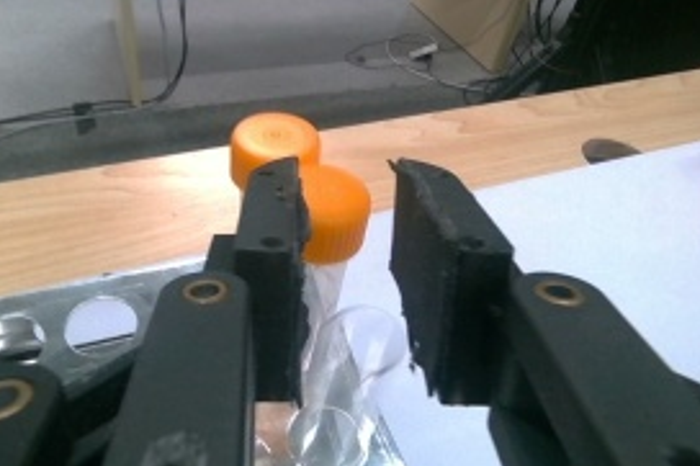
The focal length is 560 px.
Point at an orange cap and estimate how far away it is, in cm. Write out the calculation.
Location: (274, 135)
Endpoints: (233, 155), (314, 129)
Size in the image = √((314 − 233)² + (155 − 129)²) = 85 px
Physical size ≈ 1.9 cm
Depth = focal length × physical size / size in the image = 560 × 1.9 / 85 = 12.5 cm
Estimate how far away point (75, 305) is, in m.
0.153
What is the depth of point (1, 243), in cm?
28.7
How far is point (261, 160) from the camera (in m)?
0.108
